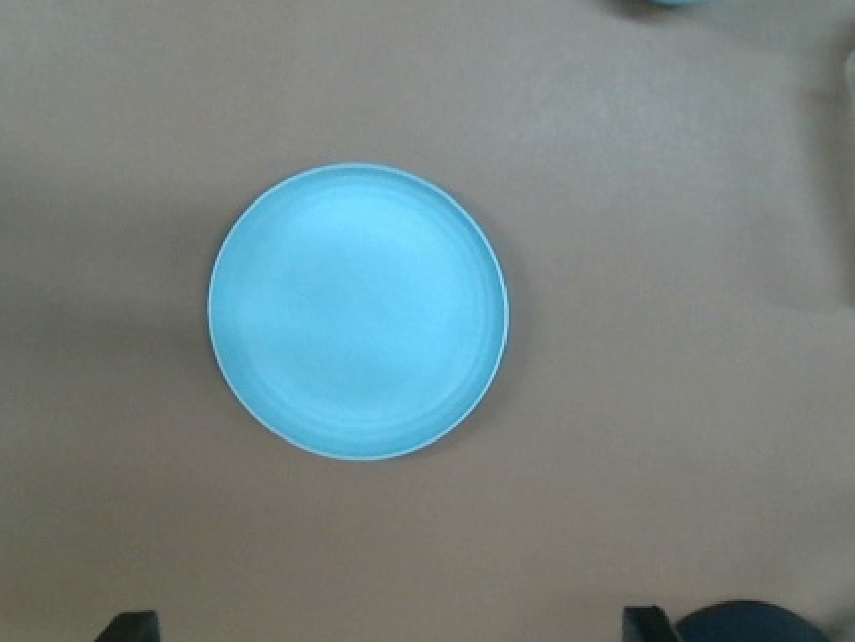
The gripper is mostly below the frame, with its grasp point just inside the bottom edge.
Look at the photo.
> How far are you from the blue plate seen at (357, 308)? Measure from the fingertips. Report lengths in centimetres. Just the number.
38.7
